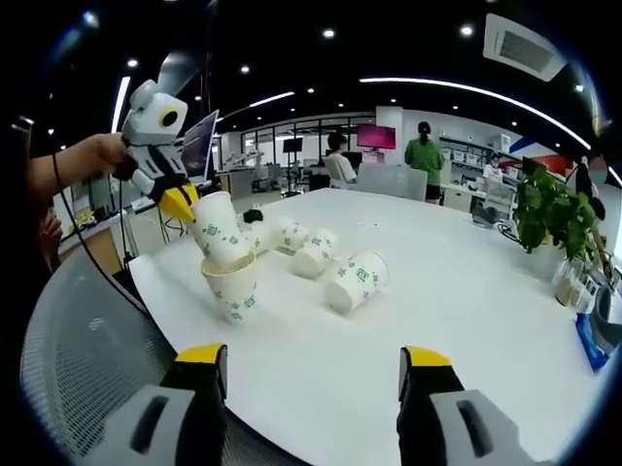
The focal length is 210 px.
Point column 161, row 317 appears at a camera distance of 25.1 centimeters.
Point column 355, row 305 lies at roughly 25.8 centimeters from the camera.
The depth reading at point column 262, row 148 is 517.5 centimeters.
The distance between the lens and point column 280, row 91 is 350.8 centimeters.
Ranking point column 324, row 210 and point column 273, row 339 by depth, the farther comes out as point column 324, row 210.
